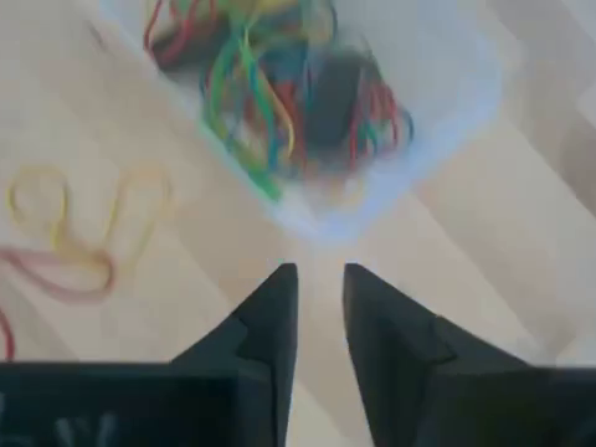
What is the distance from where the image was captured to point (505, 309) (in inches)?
11.20

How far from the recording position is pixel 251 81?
0.243m

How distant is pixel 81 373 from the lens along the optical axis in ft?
0.115

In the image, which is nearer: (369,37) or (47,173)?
(47,173)

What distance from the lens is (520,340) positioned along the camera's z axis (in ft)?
0.933

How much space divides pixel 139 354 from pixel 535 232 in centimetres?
28.0

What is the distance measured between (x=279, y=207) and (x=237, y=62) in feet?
0.305

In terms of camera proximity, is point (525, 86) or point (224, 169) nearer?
point (224, 169)

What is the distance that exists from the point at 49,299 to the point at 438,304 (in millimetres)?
249

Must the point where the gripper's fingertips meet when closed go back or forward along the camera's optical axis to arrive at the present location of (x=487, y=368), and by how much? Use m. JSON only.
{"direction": "back", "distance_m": 0.050}

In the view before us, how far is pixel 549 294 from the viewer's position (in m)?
0.291

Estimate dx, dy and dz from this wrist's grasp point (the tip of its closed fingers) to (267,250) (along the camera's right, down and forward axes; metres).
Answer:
(-0.024, -0.001, 0.151)

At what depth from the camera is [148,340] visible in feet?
0.800

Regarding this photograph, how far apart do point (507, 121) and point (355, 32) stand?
12.6 centimetres

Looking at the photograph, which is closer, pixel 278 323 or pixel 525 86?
pixel 278 323

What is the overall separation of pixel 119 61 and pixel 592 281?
360mm

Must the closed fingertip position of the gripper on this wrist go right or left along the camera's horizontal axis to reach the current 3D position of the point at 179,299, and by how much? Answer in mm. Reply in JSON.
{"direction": "left", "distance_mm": 79}

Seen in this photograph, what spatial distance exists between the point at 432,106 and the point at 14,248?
290mm

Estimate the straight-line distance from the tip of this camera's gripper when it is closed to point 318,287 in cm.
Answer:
15.7

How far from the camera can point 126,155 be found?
251 millimetres

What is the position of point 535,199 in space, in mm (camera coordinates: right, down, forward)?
(169, -17, 296)

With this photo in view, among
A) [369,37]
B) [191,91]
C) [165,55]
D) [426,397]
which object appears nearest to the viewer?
[426,397]

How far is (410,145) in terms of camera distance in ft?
0.929

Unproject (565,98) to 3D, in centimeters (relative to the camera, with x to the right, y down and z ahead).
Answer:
(19.7, -9.2, 30.7)

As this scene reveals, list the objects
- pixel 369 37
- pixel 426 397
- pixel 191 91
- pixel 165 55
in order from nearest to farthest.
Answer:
pixel 426 397
pixel 165 55
pixel 191 91
pixel 369 37

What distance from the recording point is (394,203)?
0.912 feet

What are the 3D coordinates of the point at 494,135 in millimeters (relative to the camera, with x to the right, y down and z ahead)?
(140, -62, 295)
